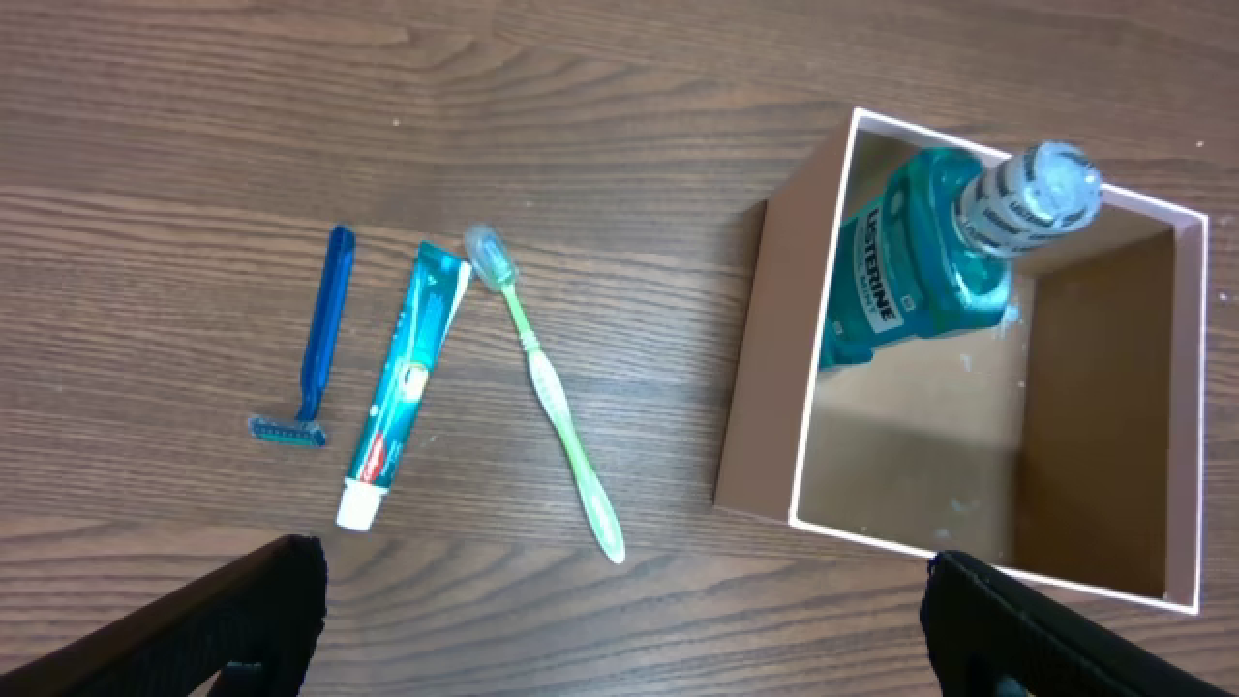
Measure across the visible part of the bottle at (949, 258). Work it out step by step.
True span ≈ 6.7 cm
Opposite edges: (883, 194), (1004, 311)
Span in pixels = √((1004 - 883)² + (311 - 194)²) = 168 px
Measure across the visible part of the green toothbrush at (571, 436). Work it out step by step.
True span ≈ 18.6 cm
Opposite edges: (476, 225), (625, 555)
Span in pixels = √((625 - 476)² + (555 - 225)²) = 362 px
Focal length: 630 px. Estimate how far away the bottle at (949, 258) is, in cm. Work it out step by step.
Depth = focal length · true span / span in pixels = 630 · 6.7 / 168 = 25.1 cm
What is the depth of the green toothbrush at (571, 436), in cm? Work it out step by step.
Depth = focal length · true span / span in pixels = 630 · 18.6 / 362 = 32.4 cm
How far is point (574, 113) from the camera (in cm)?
36.7
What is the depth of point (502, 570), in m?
0.32
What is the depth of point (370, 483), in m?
0.30
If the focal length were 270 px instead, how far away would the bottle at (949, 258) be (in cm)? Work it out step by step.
Depth = focal length · true span / span in pixels = 270 · 6.7 / 168 = 10.8 cm
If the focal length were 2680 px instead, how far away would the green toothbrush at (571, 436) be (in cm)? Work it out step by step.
Depth = focal length · true span / span in pixels = 2680 · 18.6 / 362 = 137.7 cm
